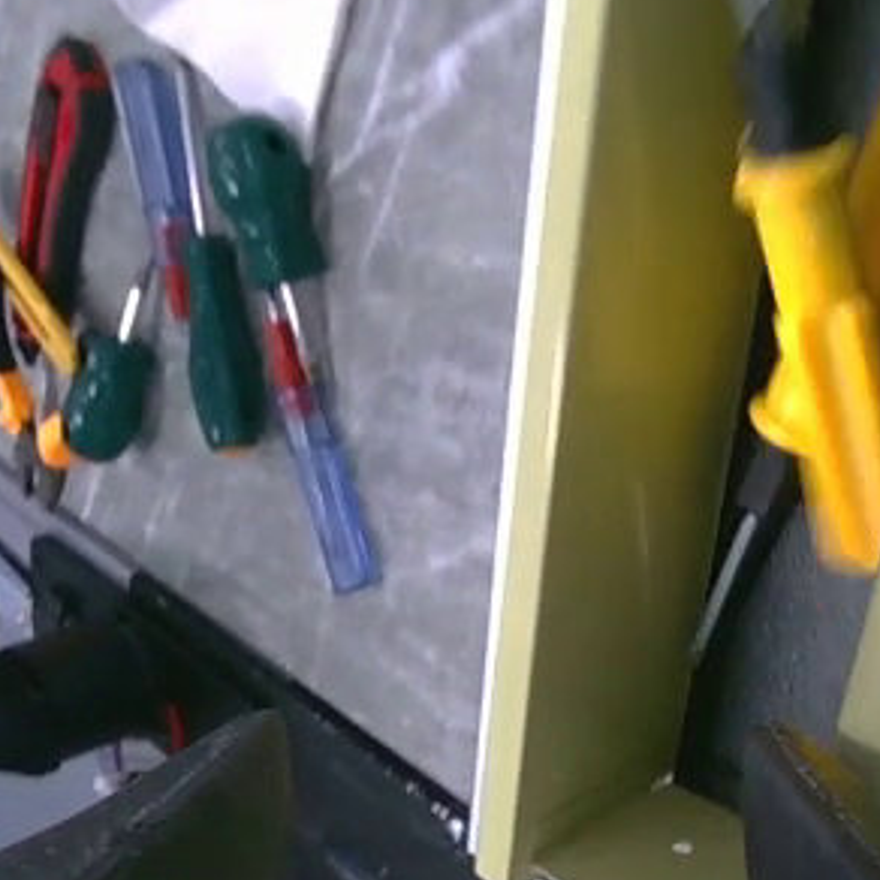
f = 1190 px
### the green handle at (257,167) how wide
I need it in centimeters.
3.1 cm

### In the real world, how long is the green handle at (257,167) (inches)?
2.3 in

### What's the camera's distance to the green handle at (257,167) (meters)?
0.417 m

